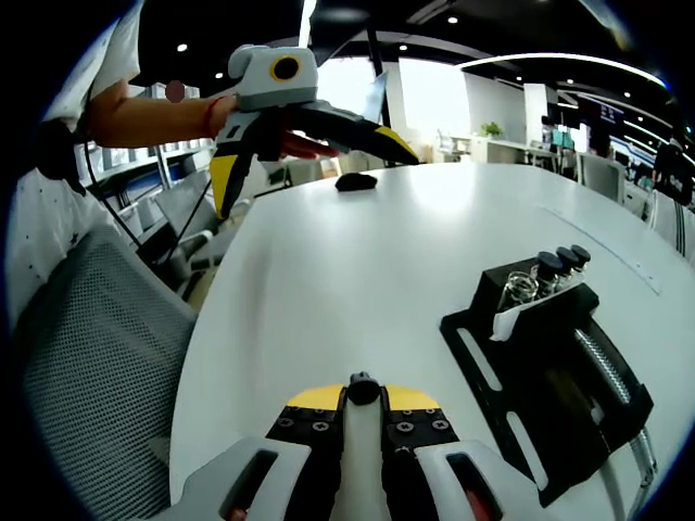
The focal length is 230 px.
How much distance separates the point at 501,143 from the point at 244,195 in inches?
177.23

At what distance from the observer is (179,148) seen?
147.3cm

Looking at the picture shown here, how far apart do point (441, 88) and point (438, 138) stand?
128.9 cm

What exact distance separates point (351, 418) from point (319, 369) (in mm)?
41

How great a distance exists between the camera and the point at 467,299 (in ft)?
0.581

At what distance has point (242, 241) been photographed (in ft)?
1.121

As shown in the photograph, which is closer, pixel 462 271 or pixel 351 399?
pixel 351 399

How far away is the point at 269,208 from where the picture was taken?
0.467 meters

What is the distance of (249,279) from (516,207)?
442 mm

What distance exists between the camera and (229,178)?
0.388 feet

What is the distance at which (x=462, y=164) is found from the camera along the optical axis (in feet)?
2.252

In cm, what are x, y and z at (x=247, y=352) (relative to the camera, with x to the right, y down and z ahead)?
(-8.6, 5.9, 15.9)

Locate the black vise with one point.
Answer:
(553, 357)

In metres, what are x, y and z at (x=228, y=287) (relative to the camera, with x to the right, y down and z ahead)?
(-0.149, 0.011, 0.237)

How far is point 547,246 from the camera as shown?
22.4 centimetres

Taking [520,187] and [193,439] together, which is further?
[520,187]

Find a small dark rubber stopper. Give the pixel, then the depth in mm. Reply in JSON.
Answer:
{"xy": [363, 385], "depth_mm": 119}

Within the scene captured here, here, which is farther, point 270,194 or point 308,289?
point 270,194

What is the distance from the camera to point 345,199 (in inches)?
17.14
